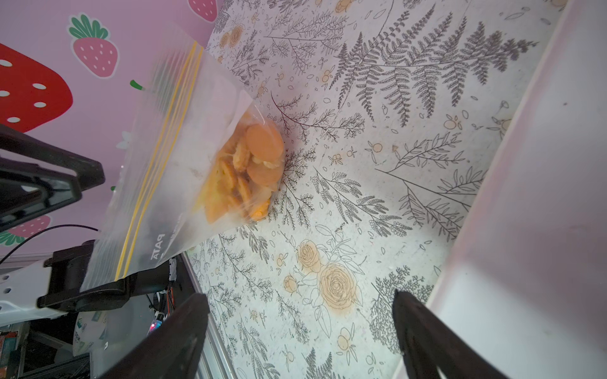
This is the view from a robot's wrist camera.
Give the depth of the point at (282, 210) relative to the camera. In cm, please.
25.9 cm.
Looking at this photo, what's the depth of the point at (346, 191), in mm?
210 mm.
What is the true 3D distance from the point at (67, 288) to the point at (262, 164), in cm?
28.2 cm.
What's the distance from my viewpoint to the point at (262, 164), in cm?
22.5 cm.
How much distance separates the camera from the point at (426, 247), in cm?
16.2 cm.
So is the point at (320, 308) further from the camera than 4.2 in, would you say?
Yes.
